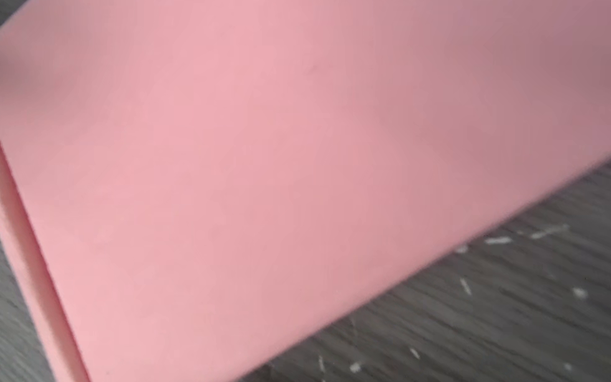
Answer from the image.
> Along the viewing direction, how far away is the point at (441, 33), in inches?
About 3 inches.
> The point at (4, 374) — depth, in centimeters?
About 13 centimeters.
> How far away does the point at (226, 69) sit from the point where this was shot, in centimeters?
About 9 centimeters.
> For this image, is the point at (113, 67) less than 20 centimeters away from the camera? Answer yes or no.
Yes.
